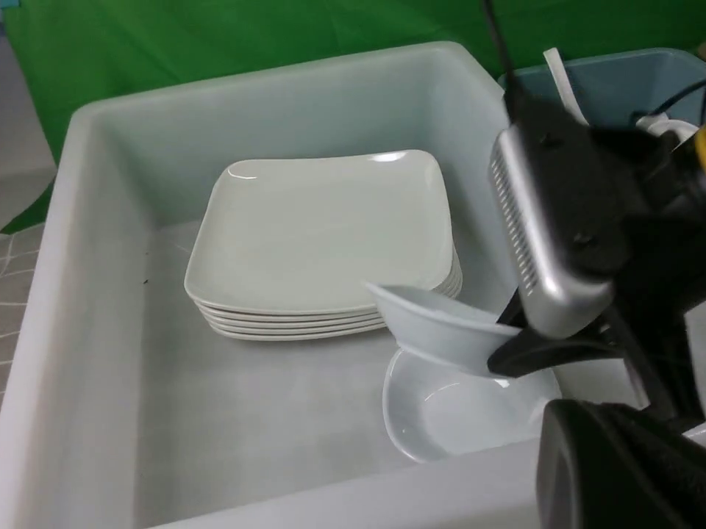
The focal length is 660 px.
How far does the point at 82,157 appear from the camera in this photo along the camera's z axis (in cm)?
61.3

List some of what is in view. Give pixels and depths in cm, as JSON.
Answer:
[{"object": "white tub", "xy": [92, 294], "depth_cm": 52.7}, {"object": "small dish", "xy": [434, 326], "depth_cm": 35.9}, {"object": "matching dish", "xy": [460, 411], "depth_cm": 50.7}]

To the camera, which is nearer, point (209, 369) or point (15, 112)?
point (209, 369)

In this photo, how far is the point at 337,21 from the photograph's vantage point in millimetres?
702

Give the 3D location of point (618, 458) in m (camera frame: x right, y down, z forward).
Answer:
(0.038, 0.028, 0.095)

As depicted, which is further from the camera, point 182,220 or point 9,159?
point 9,159

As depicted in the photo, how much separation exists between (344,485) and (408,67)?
1.655 feet

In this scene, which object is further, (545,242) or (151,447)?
(151,447)

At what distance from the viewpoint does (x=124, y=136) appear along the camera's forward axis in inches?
27.40

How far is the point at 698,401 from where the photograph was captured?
27.3 centimetres

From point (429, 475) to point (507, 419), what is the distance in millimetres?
198

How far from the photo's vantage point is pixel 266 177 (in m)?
0.720

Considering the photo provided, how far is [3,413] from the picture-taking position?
37.7cm

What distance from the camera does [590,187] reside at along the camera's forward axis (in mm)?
245

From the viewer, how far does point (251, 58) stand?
2.335 ft

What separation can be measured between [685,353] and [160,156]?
1.883 feet

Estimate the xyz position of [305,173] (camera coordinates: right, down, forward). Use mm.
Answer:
(-51, -98, 719)

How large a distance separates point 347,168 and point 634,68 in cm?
36.9
